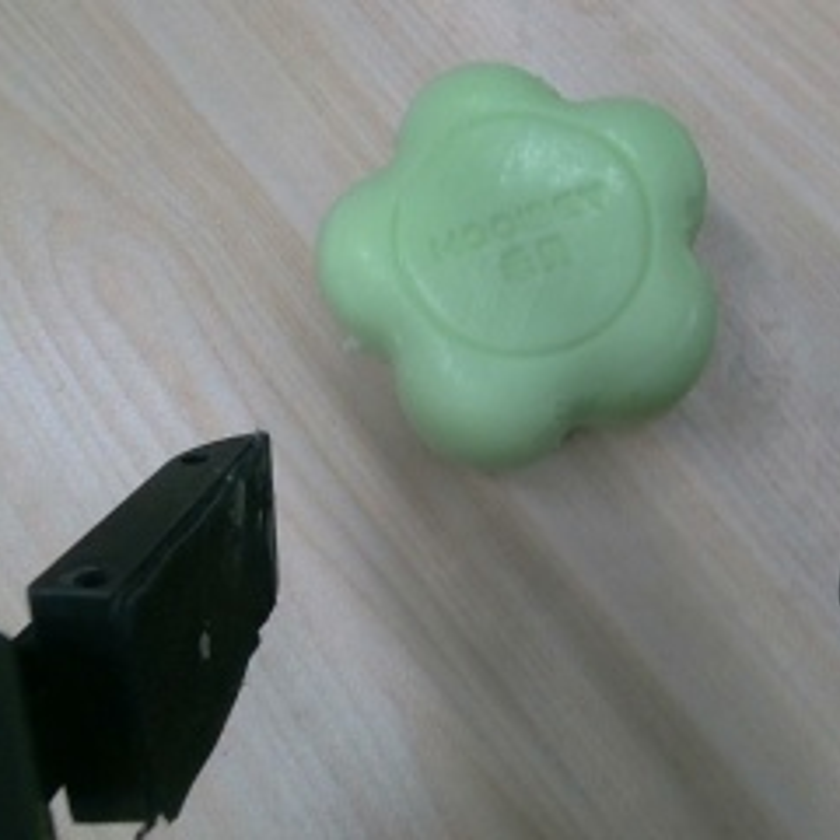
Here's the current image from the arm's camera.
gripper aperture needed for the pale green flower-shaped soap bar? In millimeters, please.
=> 58 mm
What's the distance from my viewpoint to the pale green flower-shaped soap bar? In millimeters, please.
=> 113 mm
